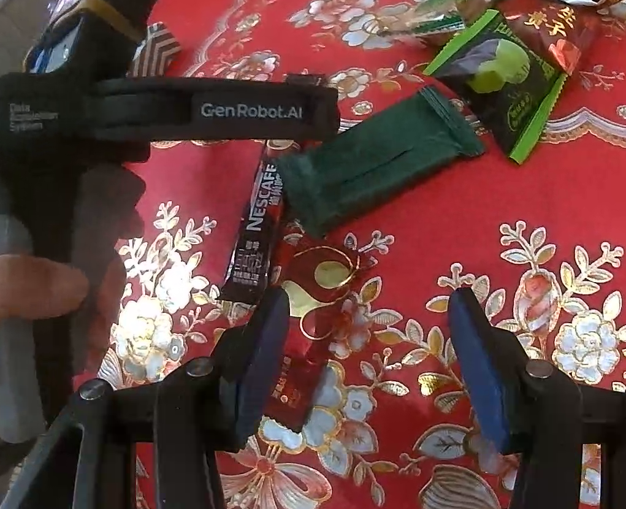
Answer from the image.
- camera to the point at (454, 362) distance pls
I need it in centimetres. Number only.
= 13.6
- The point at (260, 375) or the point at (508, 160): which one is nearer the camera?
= point at (260, 375)
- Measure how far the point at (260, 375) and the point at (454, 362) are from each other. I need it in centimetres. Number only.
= 8.2
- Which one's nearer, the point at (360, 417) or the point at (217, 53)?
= point at (360, 417)
